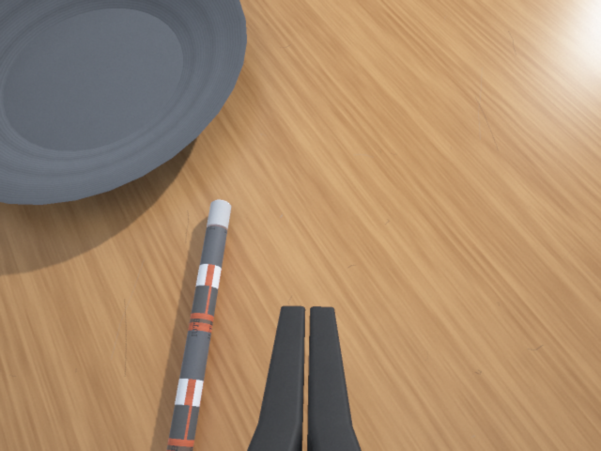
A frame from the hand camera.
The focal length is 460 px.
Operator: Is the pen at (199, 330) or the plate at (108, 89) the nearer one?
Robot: pen
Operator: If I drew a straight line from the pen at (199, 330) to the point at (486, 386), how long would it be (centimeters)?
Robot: 12.4
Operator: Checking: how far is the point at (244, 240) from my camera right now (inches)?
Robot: 9.1
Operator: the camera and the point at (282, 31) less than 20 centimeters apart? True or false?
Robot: false
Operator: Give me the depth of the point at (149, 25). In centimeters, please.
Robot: 29.4
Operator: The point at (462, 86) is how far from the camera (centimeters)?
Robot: 25.9
